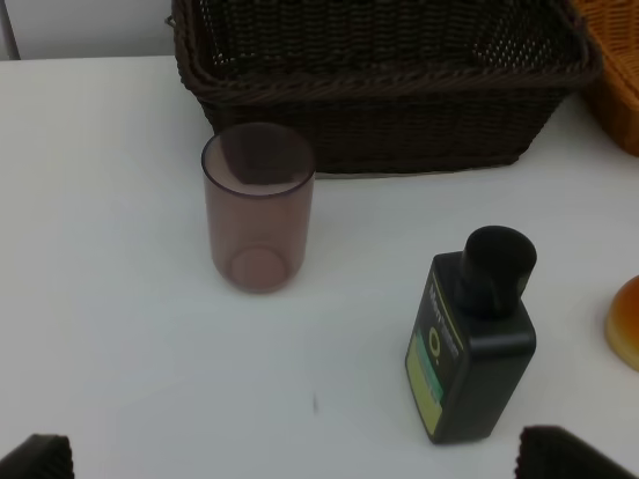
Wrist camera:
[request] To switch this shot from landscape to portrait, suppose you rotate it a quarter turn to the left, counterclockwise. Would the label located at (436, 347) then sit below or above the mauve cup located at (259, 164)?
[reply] above
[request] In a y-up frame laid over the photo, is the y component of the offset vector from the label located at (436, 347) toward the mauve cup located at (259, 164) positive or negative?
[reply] positive
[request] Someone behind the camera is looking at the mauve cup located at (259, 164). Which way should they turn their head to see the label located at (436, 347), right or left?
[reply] right
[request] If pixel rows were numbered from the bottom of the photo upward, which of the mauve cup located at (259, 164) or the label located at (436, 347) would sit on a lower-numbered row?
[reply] the label
